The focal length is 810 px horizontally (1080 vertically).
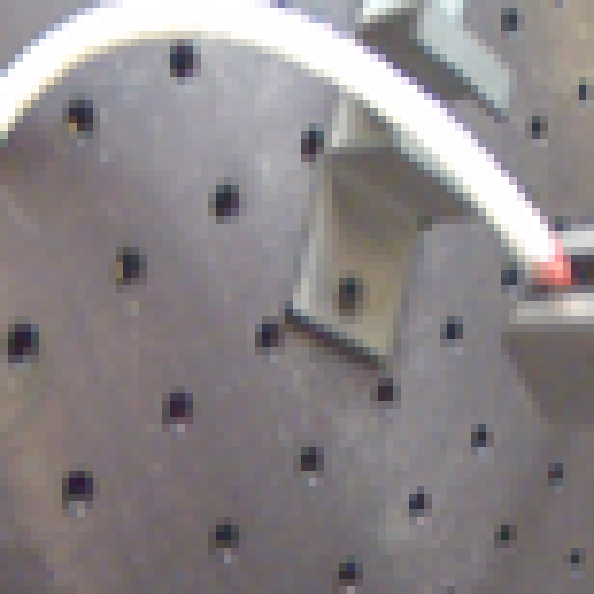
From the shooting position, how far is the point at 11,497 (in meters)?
0.15

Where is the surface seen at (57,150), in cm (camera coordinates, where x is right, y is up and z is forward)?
(-4.7, 2.1, 15.2)

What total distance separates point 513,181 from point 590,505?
0.275ft

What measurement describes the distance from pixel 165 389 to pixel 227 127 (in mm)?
44

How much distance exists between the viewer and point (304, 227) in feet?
0.60

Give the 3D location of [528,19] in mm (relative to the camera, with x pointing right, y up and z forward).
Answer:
(66, 61, 223)

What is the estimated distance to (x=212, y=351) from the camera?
0.17 metres

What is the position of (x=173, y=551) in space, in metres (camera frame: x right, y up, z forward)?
(-0.026, -0.040, 0.166)

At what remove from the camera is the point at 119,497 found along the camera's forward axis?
160 millimetres

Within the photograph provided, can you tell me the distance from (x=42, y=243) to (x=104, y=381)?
0.02 meters

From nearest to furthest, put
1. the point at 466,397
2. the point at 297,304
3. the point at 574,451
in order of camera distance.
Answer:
the point at 297,304, the point at 466,397, the point at 574,451

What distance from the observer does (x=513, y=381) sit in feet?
0.72

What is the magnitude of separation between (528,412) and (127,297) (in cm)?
12.1

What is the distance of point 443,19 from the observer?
0.551 feet

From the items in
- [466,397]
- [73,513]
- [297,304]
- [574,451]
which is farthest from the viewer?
[574,451]

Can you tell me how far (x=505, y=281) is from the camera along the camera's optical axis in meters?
0.23

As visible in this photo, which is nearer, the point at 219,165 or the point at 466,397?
the point at 219,165

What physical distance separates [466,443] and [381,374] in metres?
0.03

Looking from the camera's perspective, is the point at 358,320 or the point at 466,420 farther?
the point at 466,420

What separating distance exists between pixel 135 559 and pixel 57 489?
2.0cm

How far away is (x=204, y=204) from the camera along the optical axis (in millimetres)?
170

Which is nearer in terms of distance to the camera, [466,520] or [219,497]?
[219,497]

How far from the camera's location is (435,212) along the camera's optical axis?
18.6 centimetres
